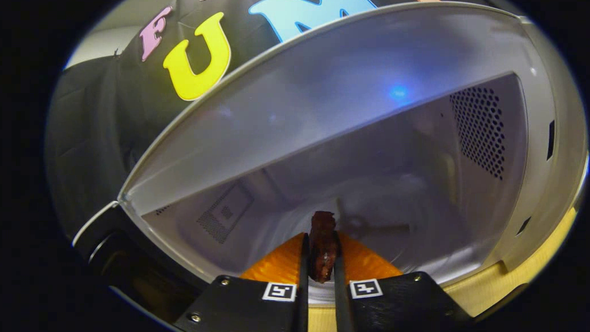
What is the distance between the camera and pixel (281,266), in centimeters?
around 9 cm
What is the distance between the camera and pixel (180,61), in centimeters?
around 45 cm
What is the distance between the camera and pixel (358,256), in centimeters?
around 10 cm
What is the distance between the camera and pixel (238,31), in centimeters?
around 38 cm
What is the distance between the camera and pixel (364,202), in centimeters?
around 23 cm
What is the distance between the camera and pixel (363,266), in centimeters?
around 9 cm
